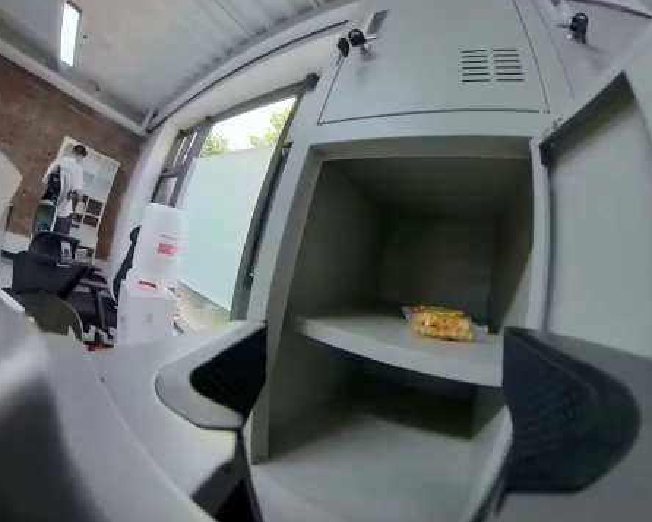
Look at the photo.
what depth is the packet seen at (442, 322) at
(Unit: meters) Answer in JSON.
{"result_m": 0.253}
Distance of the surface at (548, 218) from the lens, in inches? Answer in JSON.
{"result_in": 4.1}
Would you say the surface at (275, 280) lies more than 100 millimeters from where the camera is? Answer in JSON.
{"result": true}
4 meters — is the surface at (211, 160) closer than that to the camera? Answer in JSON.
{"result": true}
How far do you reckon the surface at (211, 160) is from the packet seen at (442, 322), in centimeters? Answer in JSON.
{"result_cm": 249.5}
